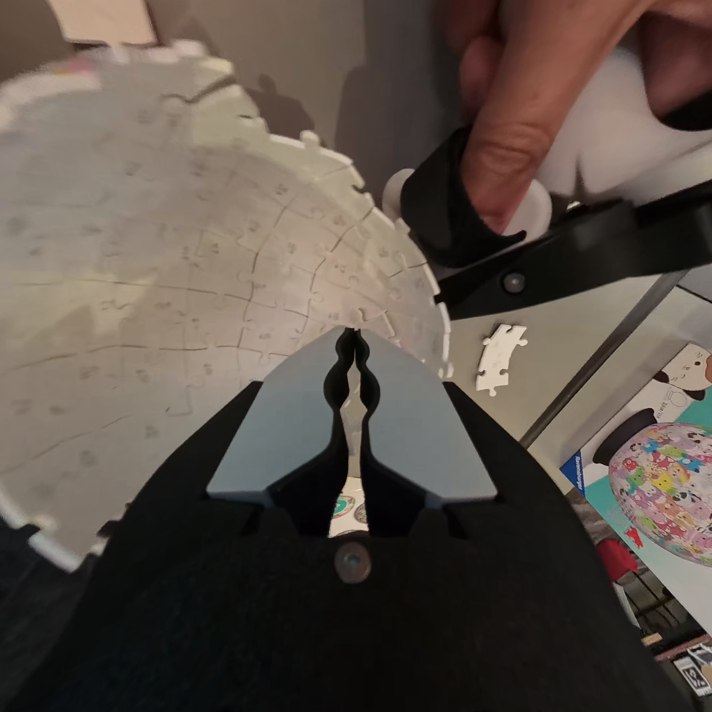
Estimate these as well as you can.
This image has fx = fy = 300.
- lens-to-surface at 229,392 distance: 5.7 inches
- the surface at 583,511 to the surface at 652,387 straight line: 121.4 inches
- depth at the surface at 77,340: 3.7 inches
- the surface at 69,297 depth estimate: 3.5 inches
- the surface at 652,387 or the surface at 171,185 in front: The surface at 171,185
